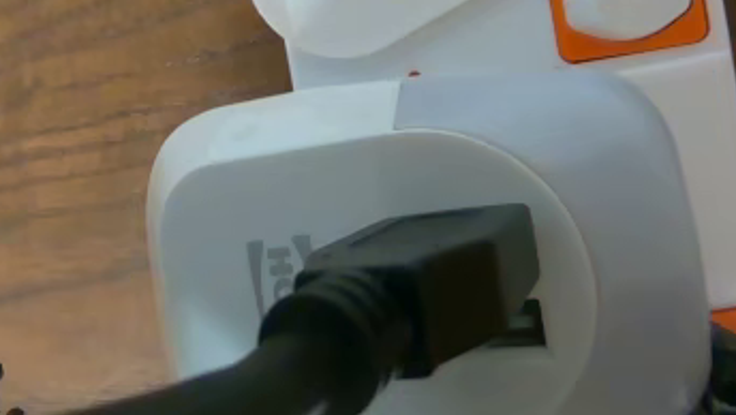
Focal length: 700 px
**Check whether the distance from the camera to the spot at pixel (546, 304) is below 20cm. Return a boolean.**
True

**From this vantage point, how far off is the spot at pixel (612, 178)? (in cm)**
Maybe 7.4cm.

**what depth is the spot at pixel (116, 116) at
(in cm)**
The spot at pixel (116, 116) sits about 15.6cm away.

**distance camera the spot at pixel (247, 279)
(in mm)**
Close to 85mm.

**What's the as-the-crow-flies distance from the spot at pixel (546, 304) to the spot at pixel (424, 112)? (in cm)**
Around 2.4cm, point to point.

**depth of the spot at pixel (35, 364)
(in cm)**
The depth is 17.4cm.

